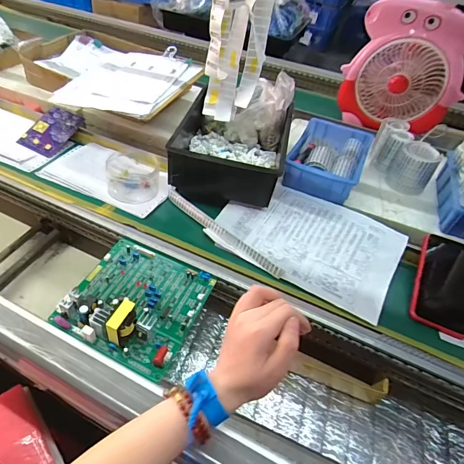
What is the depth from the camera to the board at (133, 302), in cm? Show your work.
Edge pixels: (70, 290), (180, 349)
Real span parallel to the image plane ≈ 17.8 cm
Span in the image = √((180 - 70)² + (349 - 290)²) = 125 px
Focal length ≈ 350 px
Distance from the camera = focal length × real span / span in the image = 350 × 17.8 / 125 = 49.8 cm
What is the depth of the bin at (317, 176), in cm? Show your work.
Edge pixels: (338, 123), (313, 196)
Real span parallel to the image plane ≈ 15.3 cm
Span in the image = √((338 - 313)² + (196 - 123)²) = 77 px
Distance from the camera = focal length × real span / span in the image = 350 × 15.3 / 77 = 69.5 cm
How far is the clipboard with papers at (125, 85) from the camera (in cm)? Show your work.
Edge pixels: (48, 100), (201, 67)
Real span parallel to the image plane ≈ 34.3 cm
Span in the image = √((201 - 48)² + (100 - 67)²) = 157 px
Distance from the camera = focal length × real span / span in the image = 350 × 34.3 / 157 = 76.5 cm
